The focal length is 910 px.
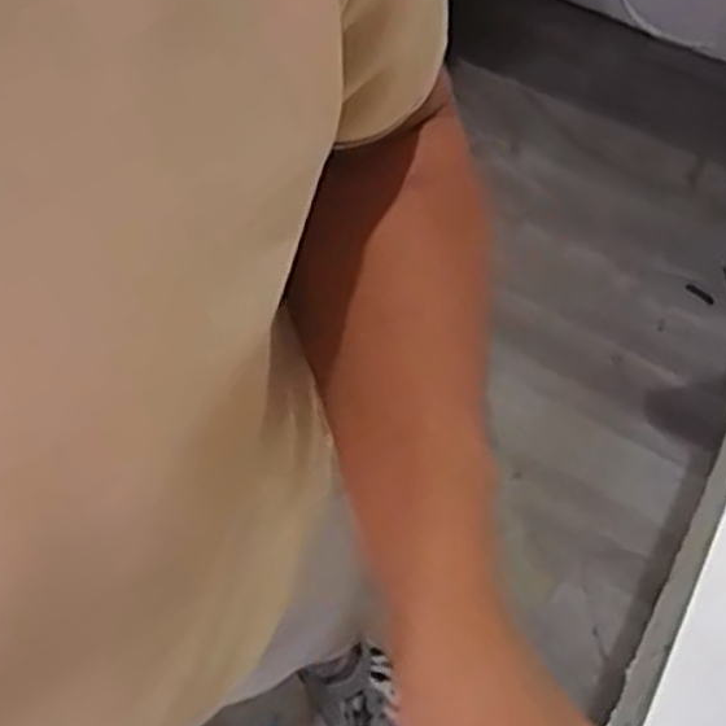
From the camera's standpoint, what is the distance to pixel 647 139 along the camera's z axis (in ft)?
5.56

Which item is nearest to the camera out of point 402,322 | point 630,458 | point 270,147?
point 270,147

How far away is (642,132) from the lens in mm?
1711

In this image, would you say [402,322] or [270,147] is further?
[402,322]

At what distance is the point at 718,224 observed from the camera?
1.51 m

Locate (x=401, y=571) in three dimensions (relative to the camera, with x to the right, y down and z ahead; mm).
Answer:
(14, 69, 311)

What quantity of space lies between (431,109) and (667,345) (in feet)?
3.99

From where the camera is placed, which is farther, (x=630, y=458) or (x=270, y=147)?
(x=630, y=458)

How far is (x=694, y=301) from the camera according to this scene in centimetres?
150.1

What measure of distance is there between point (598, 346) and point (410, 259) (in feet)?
4.07

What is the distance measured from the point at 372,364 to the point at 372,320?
1.8 cm

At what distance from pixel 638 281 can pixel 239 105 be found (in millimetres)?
1463

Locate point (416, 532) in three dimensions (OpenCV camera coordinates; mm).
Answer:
(19, 56, 312)

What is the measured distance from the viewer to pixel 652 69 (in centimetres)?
178.4

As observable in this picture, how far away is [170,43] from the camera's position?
0.19 metres

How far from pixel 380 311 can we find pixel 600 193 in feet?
4.73

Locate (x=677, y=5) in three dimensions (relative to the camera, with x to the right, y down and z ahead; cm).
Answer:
(41.4, -47.1, 112.2)

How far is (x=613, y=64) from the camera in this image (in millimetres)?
1836

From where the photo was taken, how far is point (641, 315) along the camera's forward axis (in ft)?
5.03

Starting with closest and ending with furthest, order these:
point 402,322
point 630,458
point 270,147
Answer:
point 270,147 → point 402,322 → point 630,458

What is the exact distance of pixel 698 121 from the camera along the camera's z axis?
5.397 feet

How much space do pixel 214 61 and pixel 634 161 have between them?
1.63m
